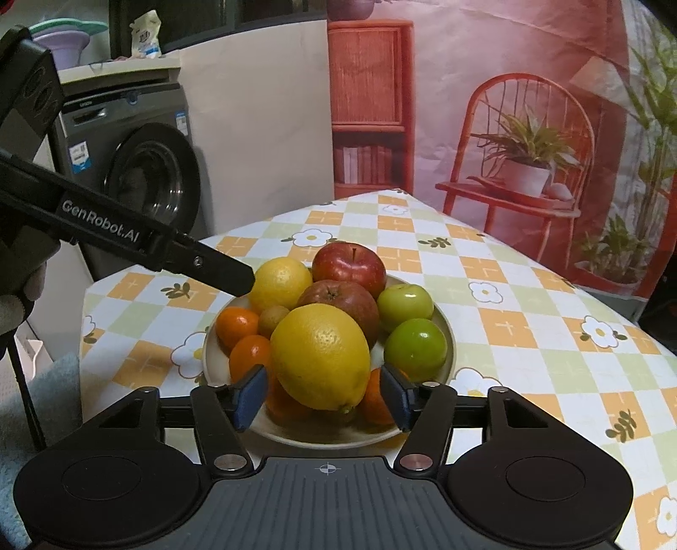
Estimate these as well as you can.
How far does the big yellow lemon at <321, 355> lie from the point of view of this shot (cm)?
15.8 cm.
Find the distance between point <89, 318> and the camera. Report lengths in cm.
30.4 cm.
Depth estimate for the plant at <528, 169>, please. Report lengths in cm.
65.8 cm.
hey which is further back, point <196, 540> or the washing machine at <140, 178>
The washing machine at <140, 178>.
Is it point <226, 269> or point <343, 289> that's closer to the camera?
Point <226, 269>.
